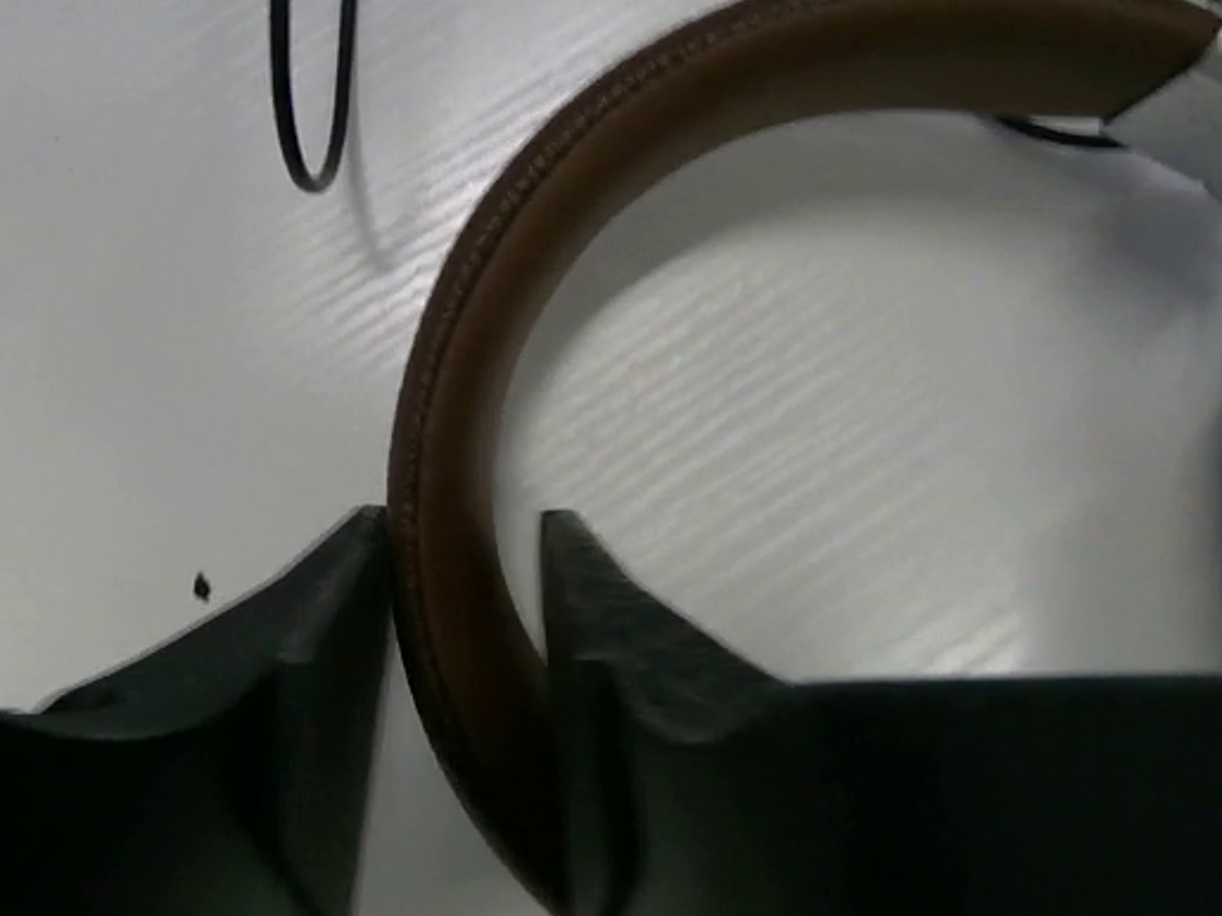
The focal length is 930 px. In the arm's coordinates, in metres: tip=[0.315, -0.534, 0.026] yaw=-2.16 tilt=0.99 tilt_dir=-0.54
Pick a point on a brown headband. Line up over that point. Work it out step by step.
Brown headband: at (952, 32)
Where the gripper would land: (461, 524)
Error right in the picture ≈ 0.069 m
Error up in the picture ≈ 0.066 m
Picture right, in the arm's axes = (cos(yaw), sin(yaw)) = (cos(-2.16), sin(-2.16)) = (-0.556, -0.831)
Picture up, in the arm's axes = (-sin(yaw), cos(yaw)) = (0.831, -0.556)
Move = error right × picture right + error up × picture up = 0.069 × (-0.556, -0.831) + 0.066 × (0.831, -0.556) = (0.016, -0.094) m
Target = tip + move = (0.315, -0.534) + (0.016, -0.094) = (0.331, -0.628) m
Distance to move = √(0.016² + (-0.094)²) = 0.095 m
Lined up before moving (within 0.02 m)? 0.095 ≥ 0.02, so no
